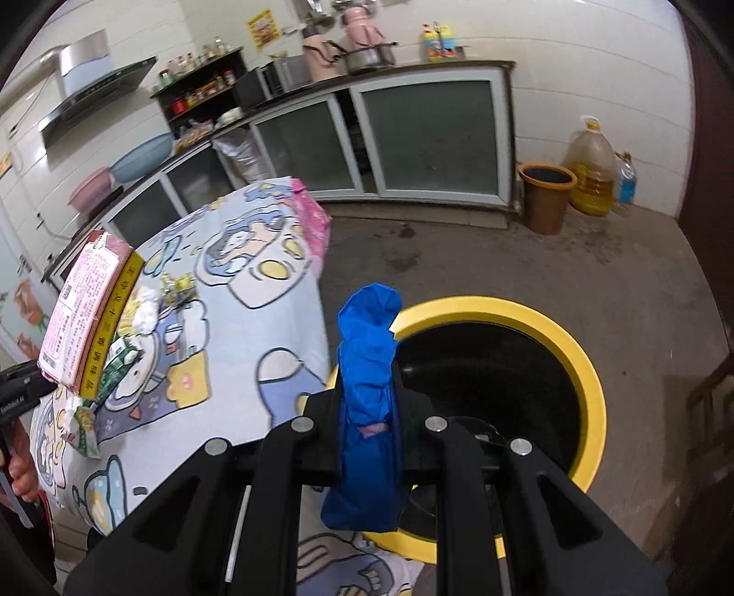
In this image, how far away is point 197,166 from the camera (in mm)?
1504

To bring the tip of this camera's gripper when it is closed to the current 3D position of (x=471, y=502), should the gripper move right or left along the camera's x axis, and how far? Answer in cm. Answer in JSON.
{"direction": "right", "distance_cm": 2.2}

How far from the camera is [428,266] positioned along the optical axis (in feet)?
3.626

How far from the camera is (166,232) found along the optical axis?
2.161 feet

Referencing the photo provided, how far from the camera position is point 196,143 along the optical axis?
1.425 meters

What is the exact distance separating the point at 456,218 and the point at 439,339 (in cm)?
105.7

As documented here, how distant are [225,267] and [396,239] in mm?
981

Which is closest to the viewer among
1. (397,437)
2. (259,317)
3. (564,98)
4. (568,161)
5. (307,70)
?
(397,437)

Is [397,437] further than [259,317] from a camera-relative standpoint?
No

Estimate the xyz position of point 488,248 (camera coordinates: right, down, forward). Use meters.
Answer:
(0.509, -0.210, 1.090)

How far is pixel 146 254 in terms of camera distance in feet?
1.981

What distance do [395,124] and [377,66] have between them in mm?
299

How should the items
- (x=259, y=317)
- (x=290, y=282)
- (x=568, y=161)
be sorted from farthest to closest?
(x=568, y=161) → (x=290, y=282) → (x=259, y=317)

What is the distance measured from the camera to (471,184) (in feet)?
3.503

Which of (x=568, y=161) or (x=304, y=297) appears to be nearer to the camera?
(x=304, y=297)

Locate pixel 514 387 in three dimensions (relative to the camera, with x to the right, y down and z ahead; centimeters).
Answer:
(18.4, 11.0, 30.4)

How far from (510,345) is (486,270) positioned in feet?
2.581

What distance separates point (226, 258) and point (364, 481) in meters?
0.432

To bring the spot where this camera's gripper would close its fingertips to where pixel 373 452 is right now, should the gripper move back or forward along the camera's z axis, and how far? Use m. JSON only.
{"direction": "back", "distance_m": 0.048}

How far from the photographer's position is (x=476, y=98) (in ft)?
2.522

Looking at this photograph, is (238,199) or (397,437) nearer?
(397,437)

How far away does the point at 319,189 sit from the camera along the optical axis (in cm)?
151.3

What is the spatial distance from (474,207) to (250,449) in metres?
1.274

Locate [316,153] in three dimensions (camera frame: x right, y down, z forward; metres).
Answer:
(-0.265, -0.760, 1.328)

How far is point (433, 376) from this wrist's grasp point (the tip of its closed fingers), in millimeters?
239

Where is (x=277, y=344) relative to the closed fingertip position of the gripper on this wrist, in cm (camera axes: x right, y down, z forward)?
(-9.9, 1.4, 16.9)

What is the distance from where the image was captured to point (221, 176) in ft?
5.511
